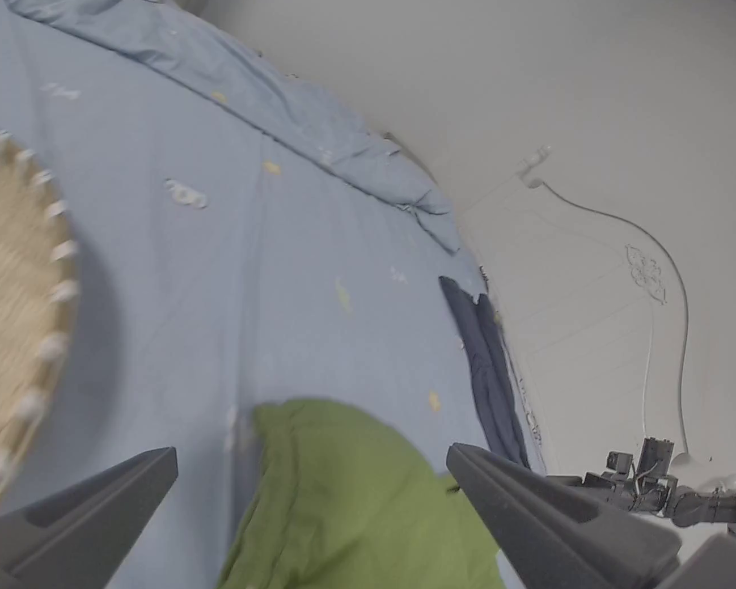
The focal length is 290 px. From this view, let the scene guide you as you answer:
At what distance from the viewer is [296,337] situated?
289 millimetres

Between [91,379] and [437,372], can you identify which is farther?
[437,372]

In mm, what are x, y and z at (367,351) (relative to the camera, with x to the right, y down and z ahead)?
(1, 72, 373)

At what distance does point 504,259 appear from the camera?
3.868 feet

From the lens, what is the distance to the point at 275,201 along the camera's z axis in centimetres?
38.6

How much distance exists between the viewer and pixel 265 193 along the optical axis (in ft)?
1.237

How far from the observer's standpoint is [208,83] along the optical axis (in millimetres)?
397

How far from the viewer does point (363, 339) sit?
377 millimetres

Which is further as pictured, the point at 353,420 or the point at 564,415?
the point at 564,415

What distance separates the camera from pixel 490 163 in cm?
139.9

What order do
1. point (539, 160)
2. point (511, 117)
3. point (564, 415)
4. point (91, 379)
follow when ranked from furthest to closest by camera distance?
point (511, 117) → point (539, 160) → point (564, 415) → point (91, 379)

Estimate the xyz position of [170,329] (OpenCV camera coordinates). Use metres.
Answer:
(-0.148, 0.026, 0.189)

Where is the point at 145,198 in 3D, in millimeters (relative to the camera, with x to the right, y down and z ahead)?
(-208, -97, 224)

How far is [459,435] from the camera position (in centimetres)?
45.4

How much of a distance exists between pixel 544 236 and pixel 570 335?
0.399 meters

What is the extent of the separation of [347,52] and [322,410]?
5.138 feet

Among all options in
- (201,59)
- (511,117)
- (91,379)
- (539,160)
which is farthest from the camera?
(511,117)

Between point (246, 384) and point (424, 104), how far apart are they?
171.4 cm

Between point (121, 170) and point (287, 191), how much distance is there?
0.242 meters

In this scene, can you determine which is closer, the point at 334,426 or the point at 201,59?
the point at 334,426

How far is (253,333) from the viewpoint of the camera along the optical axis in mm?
251

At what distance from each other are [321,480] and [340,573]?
0.070 metres

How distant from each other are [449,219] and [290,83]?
2.045 feet
